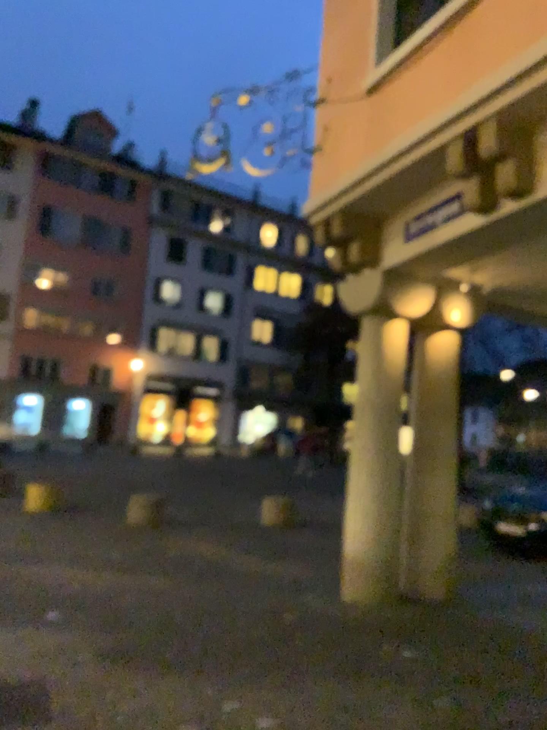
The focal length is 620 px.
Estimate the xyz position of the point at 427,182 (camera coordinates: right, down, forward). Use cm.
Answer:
(119, -134, 478)

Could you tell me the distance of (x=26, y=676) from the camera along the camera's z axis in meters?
3.33

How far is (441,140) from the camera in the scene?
4207mm

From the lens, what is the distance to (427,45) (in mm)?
4594

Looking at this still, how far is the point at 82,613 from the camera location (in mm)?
4395

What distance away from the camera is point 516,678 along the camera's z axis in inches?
152

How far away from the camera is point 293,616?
15.4 ft

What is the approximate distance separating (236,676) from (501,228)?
3378 millimetres

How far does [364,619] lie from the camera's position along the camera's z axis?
489 centimetres

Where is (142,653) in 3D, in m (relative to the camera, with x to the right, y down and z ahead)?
(-0.77, 1.76, 3.70)

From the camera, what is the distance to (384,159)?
4.92 metres

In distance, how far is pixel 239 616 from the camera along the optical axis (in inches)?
179

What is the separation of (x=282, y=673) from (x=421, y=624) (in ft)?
5.97

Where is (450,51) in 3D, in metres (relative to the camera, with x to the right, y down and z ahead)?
(1.24, -2.13, 4.33)
